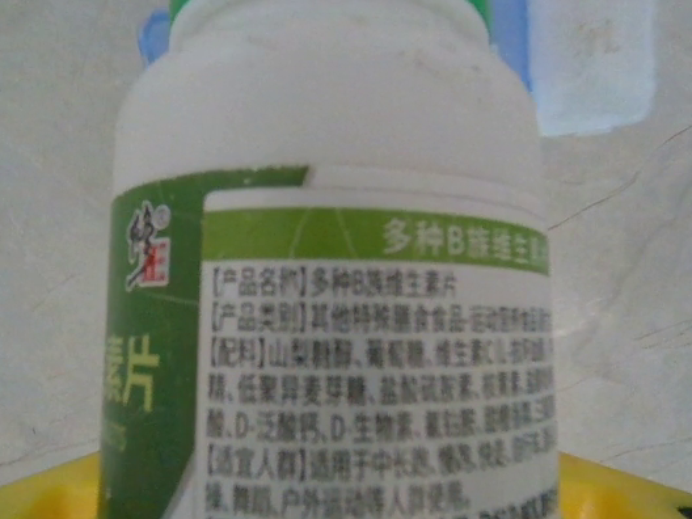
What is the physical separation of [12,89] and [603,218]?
166mm

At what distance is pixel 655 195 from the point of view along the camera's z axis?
6.07 inches

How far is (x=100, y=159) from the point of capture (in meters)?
0.13

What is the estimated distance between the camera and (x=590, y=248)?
0.16 m

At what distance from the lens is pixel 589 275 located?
159 millimetres

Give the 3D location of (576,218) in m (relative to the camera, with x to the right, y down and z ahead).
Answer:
(0.067, -0.012, 0.153)

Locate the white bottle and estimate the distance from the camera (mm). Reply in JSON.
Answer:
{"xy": [328, 206], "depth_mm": 39}

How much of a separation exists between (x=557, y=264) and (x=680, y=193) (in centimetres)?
4.1

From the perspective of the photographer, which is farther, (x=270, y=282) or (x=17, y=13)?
(x=17, y=13)

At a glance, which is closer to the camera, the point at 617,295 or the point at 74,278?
the point at 74,278

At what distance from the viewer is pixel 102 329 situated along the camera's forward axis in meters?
0.15

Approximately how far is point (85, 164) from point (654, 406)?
0.19 meters

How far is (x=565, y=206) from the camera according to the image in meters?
0.15

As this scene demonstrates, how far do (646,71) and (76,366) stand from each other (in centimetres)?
18.3

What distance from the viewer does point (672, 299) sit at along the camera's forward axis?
0.16 m

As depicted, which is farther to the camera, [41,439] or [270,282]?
[41,439]

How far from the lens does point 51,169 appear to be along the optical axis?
0.437ft

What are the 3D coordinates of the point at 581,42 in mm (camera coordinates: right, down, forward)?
(63, -58, 140)
